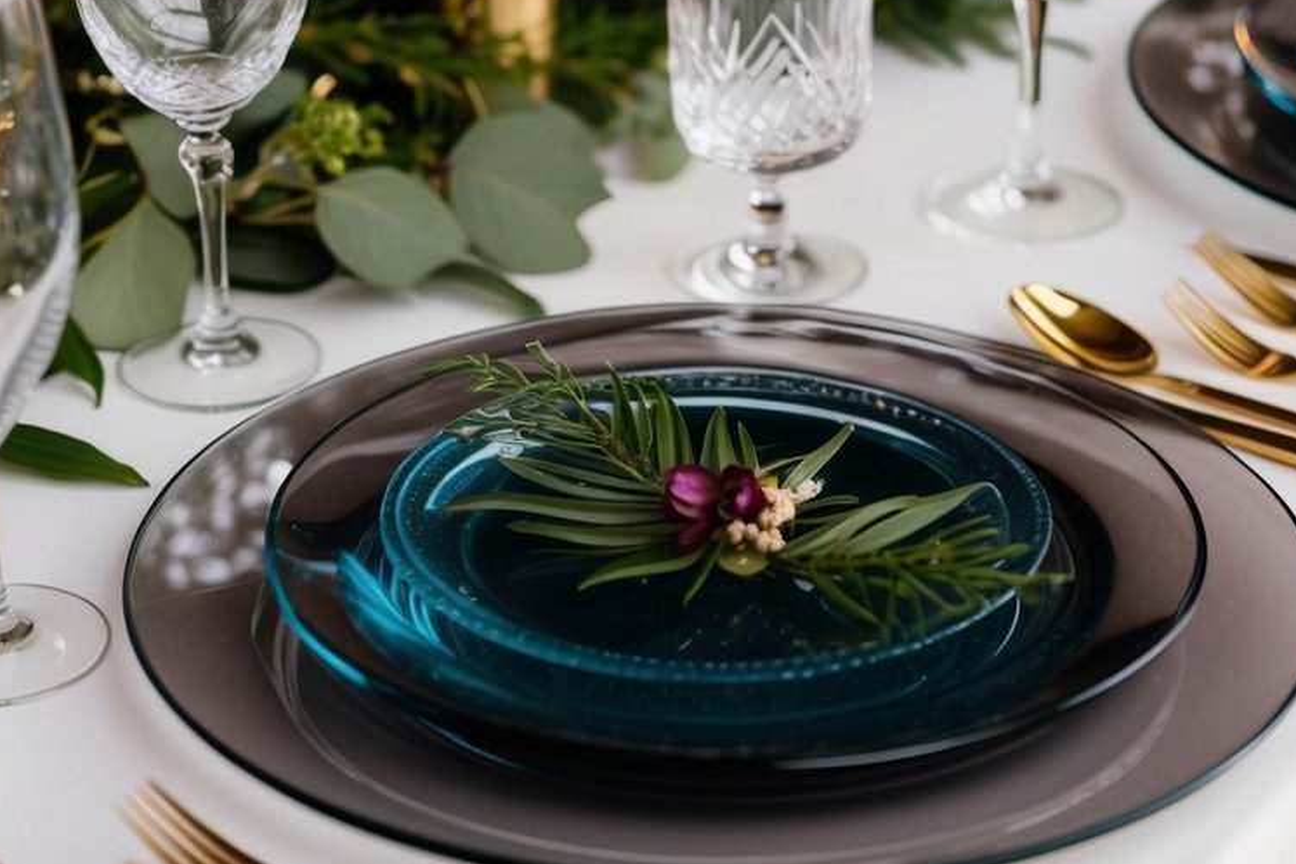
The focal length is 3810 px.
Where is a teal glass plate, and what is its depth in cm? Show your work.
Location: (816, 720)
Edge pixels: (285, 613), (1189, 608)
Size in the image = sqrt((1189 - 285)^2 + (613 - 608)^2) = 904 px
True size: about 24.0 cm
Distance from the camera = focal length * true size / size in the image = 3810 * 24.0 / 904 = 101.2 cm
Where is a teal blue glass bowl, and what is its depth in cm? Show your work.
Location: (661, 641)
Edge pixels: (358, 621), (1048, 547)
Size in the image = sqrt((1048 - 358)^2 + (621 - 547)^2) = 694 px
True size: about 18.6 cm
Distance from the camera = focal length * true size / size in the image = 3810 * 18.6 / 694 = 102.1 cm
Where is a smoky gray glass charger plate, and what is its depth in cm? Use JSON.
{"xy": [672, 812], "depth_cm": 97.0}
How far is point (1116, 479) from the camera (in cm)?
108.8
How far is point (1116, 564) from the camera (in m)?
1.046
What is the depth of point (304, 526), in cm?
106.3
